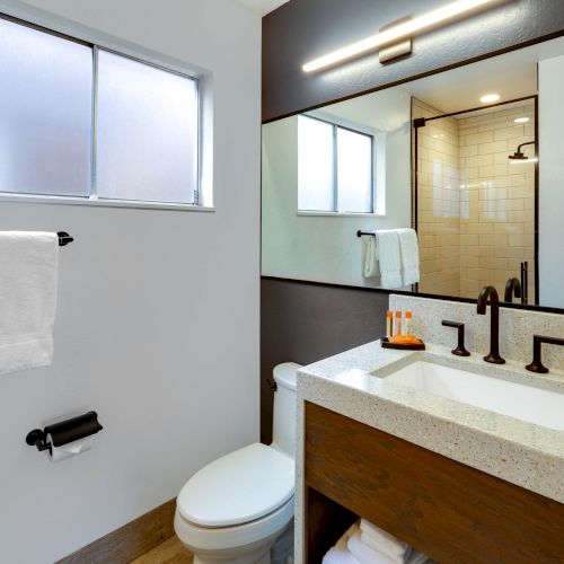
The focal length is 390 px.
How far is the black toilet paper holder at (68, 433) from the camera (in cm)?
139.2
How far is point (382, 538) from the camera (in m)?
1.01
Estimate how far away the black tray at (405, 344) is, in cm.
134.9
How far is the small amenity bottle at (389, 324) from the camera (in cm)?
143.8
